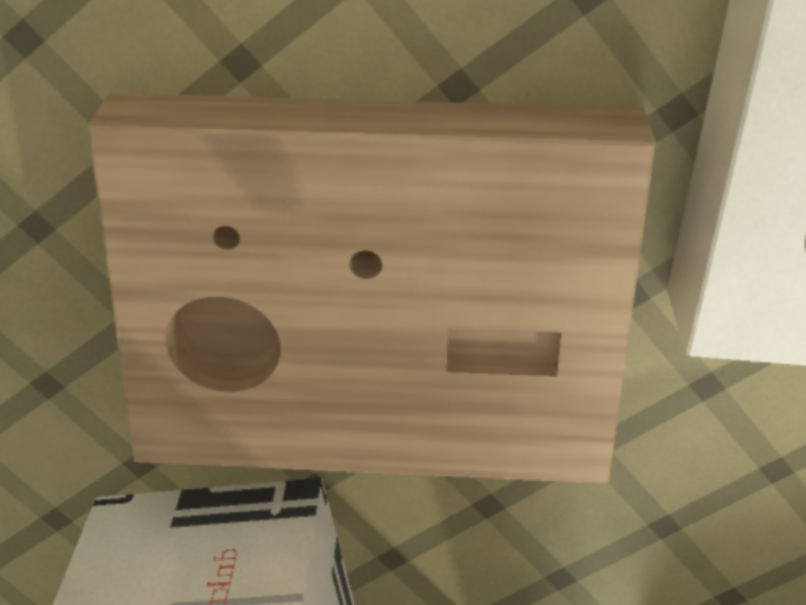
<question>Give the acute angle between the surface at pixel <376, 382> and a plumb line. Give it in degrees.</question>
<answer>90</answer>
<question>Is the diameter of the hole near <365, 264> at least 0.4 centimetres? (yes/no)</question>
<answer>Yes.</answer>
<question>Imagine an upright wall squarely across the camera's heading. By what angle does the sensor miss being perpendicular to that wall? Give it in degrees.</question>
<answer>33</answer>
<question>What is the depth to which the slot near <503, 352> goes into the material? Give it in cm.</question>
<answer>0.3</answer>
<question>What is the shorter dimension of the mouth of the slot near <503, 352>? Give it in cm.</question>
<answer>0.9</answer>
